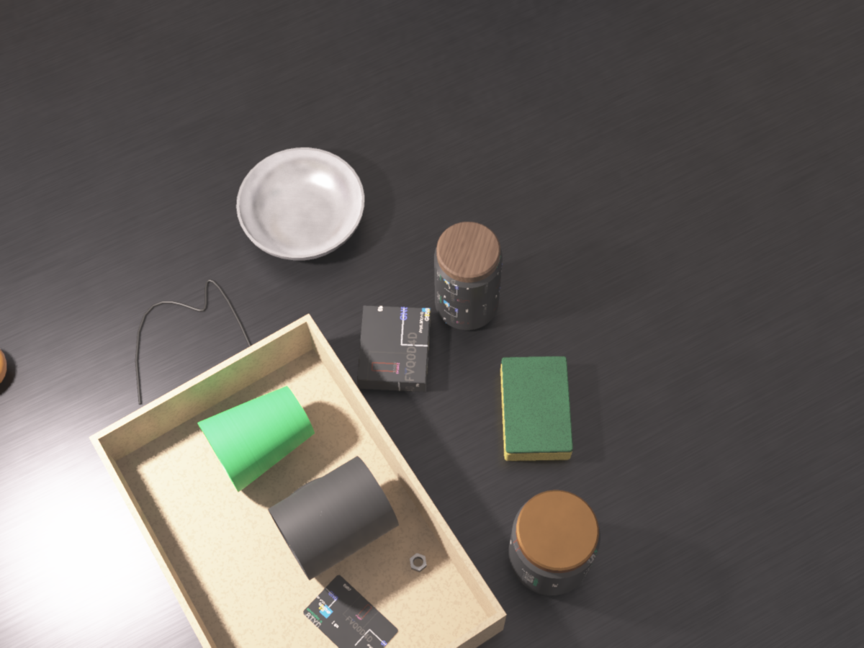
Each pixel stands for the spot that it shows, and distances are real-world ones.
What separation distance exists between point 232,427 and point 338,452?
0.129 metres

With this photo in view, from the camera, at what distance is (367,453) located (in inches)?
50.88

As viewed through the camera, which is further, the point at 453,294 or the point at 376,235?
the point at 376,235

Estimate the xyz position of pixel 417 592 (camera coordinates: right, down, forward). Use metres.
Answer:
(-0.015, 0.275, 1.228)

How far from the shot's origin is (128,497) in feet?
3.937

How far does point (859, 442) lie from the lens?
50.98 inches

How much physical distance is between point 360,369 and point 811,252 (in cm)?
54.4

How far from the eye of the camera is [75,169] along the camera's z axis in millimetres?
1454

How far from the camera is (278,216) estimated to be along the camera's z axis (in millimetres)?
1418

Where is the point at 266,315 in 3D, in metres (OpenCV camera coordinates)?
(-0.190, -0.009, 1.367)

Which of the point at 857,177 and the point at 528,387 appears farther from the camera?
the point at 857,177

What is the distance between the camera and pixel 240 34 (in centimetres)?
153.8

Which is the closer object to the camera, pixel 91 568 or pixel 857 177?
pixel 91 568

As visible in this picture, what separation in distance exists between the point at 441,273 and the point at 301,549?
321 mm

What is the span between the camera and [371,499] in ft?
3.864

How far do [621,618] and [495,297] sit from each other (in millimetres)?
363

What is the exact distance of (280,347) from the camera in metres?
1.296
